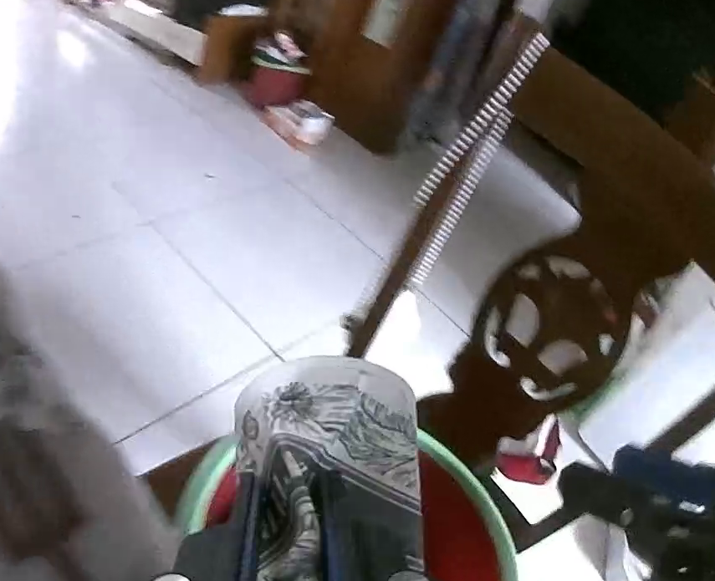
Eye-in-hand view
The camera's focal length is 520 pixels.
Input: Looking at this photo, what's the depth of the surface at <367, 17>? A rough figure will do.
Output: 80 inches.
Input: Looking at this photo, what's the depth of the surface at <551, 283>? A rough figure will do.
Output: 20 inches.
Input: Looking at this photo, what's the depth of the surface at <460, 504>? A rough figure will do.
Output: 15 inches.
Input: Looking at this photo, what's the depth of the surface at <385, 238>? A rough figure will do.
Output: 72 inches.
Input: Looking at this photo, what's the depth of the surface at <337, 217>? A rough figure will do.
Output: 71 inches.
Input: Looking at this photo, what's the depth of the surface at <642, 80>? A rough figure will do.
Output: 114 inches.
